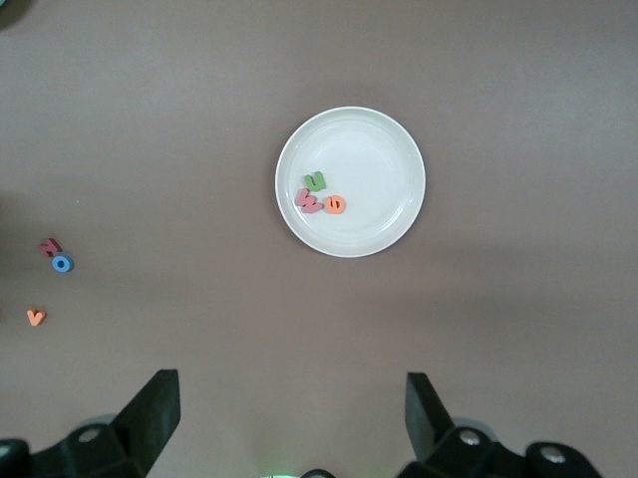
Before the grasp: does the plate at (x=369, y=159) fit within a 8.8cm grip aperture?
no

